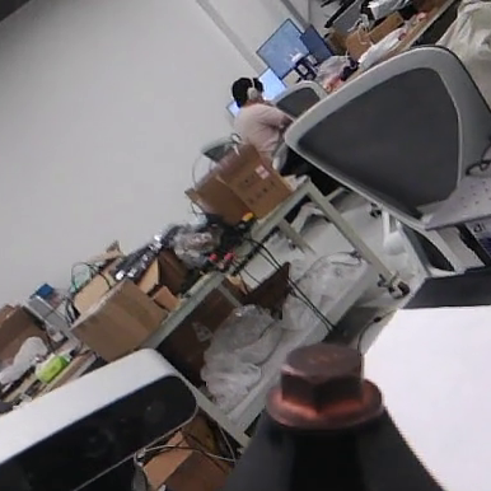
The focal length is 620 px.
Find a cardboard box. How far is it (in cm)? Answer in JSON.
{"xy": [120, 323], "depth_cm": 257.1}
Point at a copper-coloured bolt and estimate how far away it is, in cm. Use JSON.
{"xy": [323, 393], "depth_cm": 10.2}
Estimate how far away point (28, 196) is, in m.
4.380
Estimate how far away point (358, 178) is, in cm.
152.1
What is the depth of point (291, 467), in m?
0.093
